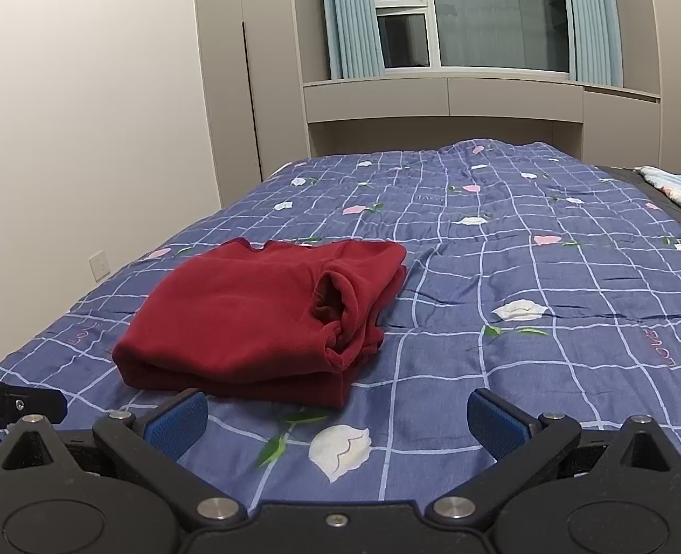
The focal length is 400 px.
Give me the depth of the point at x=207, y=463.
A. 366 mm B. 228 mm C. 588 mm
B.

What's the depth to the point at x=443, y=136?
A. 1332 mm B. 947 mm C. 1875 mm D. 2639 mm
C.

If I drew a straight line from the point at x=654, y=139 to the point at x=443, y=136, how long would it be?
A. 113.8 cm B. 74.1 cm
A.

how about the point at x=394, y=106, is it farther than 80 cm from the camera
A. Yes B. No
A.

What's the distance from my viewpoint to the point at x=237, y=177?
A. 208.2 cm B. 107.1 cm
A.

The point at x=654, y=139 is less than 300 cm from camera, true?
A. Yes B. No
A.

